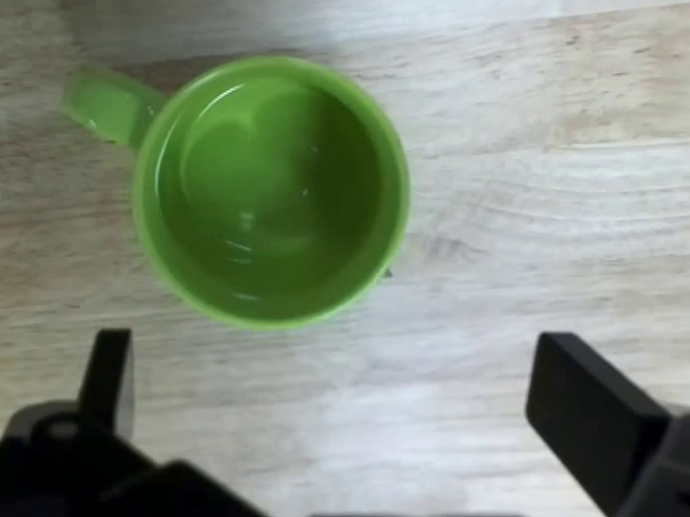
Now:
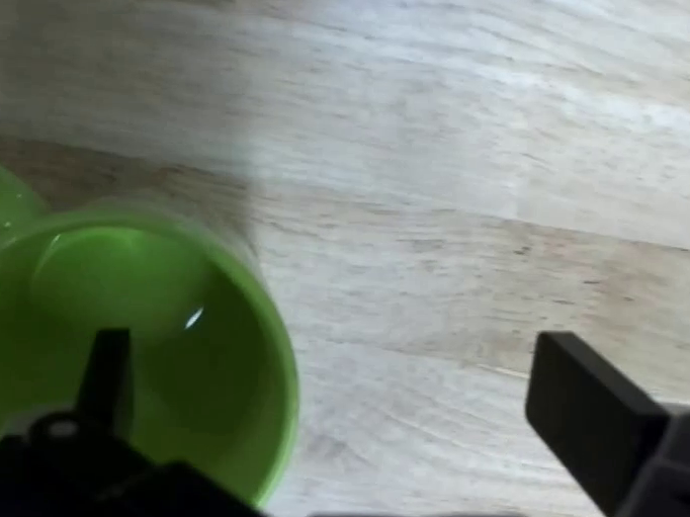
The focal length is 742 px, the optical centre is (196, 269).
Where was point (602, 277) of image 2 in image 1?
[650, 44]
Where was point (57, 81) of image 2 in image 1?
[161, 10]
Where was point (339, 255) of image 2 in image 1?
[417, 87]
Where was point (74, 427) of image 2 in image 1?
on the gripper
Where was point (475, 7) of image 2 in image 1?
out of view
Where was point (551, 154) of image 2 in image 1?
out of view
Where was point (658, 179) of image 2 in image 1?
out of view
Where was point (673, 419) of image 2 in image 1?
on the gripper
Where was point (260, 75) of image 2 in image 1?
out of view
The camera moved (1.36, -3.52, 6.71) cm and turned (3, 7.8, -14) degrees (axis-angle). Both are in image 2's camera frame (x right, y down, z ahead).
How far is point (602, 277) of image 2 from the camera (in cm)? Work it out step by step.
Match in image 1: (650, 44)
Lens distortion: small
Without the rotation = (650, 44) rotated by (-3, -7.8, 14) degrees = (550, 195)
Parallax in y = 195 - 277 = -82 px
Pixels from centre = 195 - 269 = -74 px
Depth = (focal length * move down - pixels from centre * move ahead) / parallax = (742 * (-3.52) - (-74) * 6.71) / (-82) = (-2611.84 - (-496.54)) / (-82) = -2115.3 / (-82) = 25.8 cm
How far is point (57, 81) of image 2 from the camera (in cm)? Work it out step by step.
Match in image 1: (161, 10)
Lens distortion: small
Without the rotation = (161, 10) rotated by (-3, -7.8, 14) degrees = (120, 37)
Parallax in x = 120 - 57 = 63 px
Pixels from centre = 120 - 196 = -76 px
Depth = (focal length * move right - pixels from centre * move ahead) / parallax = (742 * 1.36 - (-76) * 6.71) / 63 = (1009.12 - (-509.96)) / 63 = 1519.08 / 63 = 24.1 cm
